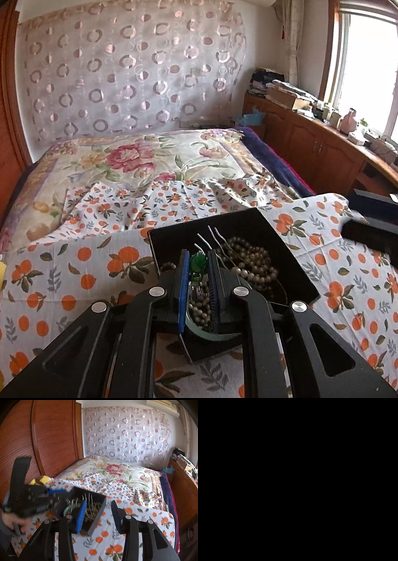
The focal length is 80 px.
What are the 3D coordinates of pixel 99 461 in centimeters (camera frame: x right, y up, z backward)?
(2.2, 36.3, -124.1)

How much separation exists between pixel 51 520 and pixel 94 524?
6.53 inches

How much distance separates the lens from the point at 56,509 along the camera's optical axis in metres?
0.201

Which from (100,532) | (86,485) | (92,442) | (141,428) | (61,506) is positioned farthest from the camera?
(92,442)

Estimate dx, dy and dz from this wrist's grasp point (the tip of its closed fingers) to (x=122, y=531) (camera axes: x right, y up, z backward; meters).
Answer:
(0.024, -0.014, 0.064)

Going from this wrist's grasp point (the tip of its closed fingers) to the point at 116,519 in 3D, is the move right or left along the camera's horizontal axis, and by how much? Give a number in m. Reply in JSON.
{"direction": "right", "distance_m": 0.021}

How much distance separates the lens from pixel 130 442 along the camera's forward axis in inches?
61.45

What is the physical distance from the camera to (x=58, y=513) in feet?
0.680

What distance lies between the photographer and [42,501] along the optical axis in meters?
0.116

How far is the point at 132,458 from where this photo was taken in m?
1.773

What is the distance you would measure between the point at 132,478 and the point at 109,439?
137.9cm

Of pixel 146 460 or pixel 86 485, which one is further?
pixel 146 460

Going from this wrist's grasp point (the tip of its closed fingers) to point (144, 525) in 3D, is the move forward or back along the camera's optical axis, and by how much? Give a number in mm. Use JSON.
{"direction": "back", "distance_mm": 63}

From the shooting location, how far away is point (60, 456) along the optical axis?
94.7cm

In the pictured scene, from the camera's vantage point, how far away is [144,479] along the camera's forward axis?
0.847 m

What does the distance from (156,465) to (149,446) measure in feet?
1.701

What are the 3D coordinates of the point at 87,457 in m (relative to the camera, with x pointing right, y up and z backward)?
(-0.201, 0.475, -1.335)

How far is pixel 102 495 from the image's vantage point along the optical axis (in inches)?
9.29

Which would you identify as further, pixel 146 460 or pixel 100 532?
pixel 146 460

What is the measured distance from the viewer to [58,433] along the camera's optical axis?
2.492 ft

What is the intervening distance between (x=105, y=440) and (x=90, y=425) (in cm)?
62.8

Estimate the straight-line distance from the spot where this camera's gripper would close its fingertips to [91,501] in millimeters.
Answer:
131

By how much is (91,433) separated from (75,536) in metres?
2.254

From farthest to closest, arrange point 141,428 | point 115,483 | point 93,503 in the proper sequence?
point 141,428
point 115,483
point 93,503

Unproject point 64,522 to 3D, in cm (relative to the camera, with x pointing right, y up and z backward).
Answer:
(-3.5, -4.0, -6.6)

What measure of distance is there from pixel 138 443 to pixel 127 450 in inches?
13.89

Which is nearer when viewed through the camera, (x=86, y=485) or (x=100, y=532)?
(x=100, y=532)
